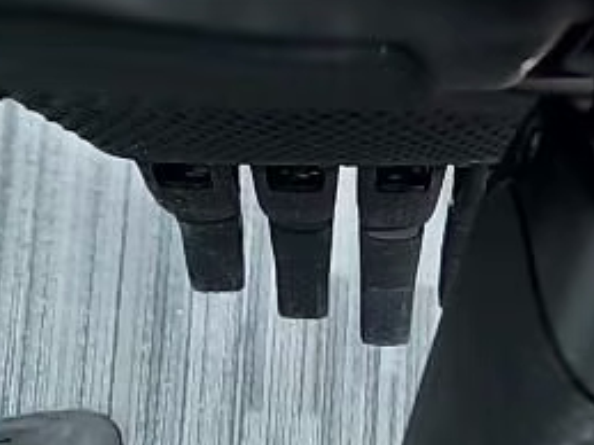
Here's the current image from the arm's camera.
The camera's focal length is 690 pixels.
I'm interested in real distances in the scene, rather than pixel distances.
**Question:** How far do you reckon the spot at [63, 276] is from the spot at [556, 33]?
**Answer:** 60.5 centimeters

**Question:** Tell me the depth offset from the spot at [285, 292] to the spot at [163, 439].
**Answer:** 42.4 centimeters

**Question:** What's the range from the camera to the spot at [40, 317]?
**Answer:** 60.3 centimeters

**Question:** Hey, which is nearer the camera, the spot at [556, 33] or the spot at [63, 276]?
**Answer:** the spot at [556, 33]

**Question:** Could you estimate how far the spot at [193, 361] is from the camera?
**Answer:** 63.7 centimeters

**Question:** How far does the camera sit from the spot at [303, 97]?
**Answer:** 6.7 centimeters

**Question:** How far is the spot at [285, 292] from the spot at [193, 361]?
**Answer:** 46.8 centimeters

